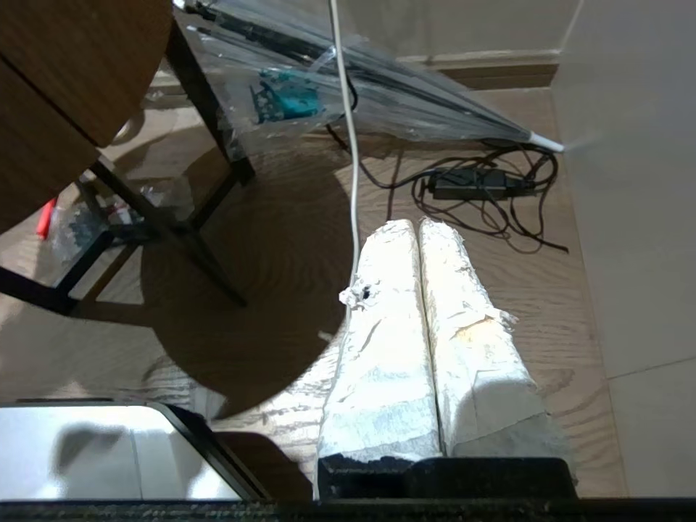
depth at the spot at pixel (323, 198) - 36.0 inches
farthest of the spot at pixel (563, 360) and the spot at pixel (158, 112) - the spot at pixel (158, 112)
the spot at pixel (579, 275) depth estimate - 30.0 inches
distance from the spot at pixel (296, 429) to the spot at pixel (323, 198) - 16.8 inches
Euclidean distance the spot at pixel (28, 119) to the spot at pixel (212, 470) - 12.8 inches
